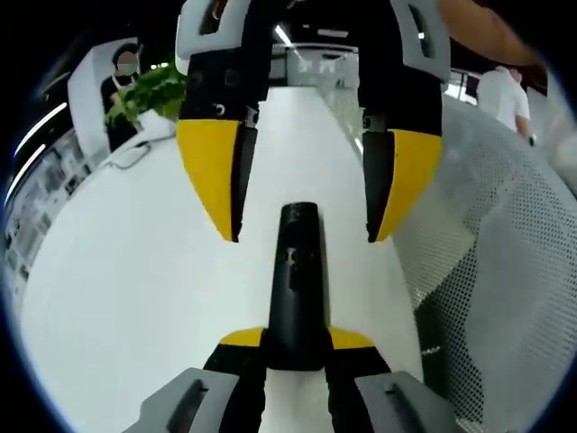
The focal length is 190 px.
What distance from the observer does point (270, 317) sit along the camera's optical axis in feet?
0.420

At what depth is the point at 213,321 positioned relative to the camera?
0.134 meters

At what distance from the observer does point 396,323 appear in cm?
12.3

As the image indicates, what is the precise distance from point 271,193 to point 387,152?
0.192 metres

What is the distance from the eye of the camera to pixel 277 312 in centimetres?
12.7

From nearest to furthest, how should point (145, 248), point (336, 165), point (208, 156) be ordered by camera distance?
1. point (208, 156)
2. point (145, 248)
3. point (336, 165)

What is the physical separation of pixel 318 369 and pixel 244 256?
0.389 ft

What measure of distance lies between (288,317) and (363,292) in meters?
0.065

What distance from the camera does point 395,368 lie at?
0.099m

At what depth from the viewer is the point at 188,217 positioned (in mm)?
216

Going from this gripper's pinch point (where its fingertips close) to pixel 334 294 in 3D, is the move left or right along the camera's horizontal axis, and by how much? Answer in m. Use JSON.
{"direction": "right", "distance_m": 0.032}

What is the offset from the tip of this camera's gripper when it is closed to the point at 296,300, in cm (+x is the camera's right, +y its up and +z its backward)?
(0.2, 0.1, -0.5)

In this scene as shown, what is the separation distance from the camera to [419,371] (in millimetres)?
93

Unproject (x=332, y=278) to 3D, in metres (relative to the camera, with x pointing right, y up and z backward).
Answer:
(0.029, -0.039, -0.155)

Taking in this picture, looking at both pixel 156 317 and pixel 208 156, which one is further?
pixel 156 317

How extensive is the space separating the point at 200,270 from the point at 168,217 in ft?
0.369

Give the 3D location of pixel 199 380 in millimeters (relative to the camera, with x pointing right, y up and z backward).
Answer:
(-38, -57, -49)

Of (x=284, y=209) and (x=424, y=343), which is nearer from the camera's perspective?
(x=424, y=343)

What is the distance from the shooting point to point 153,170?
32.3 centimetres

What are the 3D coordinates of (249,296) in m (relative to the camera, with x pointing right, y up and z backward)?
(-0.040, -0.054, -0.150)

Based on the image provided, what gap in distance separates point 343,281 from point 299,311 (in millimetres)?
48

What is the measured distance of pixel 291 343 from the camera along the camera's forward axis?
110 millimetres

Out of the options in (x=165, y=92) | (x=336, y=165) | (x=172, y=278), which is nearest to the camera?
(x=172, y=278)

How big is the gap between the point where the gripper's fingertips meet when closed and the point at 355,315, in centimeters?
5.0

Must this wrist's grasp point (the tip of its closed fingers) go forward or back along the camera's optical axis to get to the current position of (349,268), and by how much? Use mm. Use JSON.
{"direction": "forward", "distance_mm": 35}

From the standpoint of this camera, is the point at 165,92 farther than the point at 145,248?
Yes

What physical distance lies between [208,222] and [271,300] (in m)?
0.128
